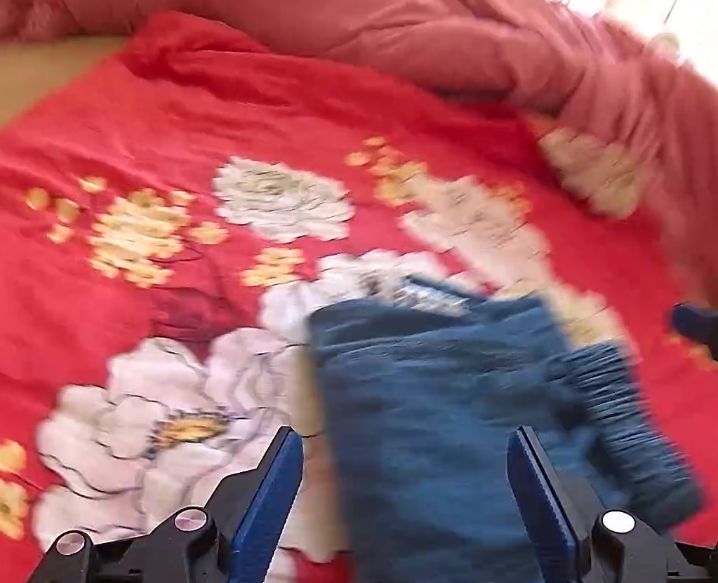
Q1. The folded jeans @ 447,468 or pixel 662,172, which one's closer? Tell me briefly.
A1. Looks like the folded jeans @ 447,468.

Q2. Pixel 636,128 or pixel 330,106, which one's closer? Tell me briefly.
A2. Looks like pixel 330,106.

Q3. Pixel 251,137 or pixel 513,193, which one's closer? Tell me briefly.
A3. Looks like pixel 251,137.

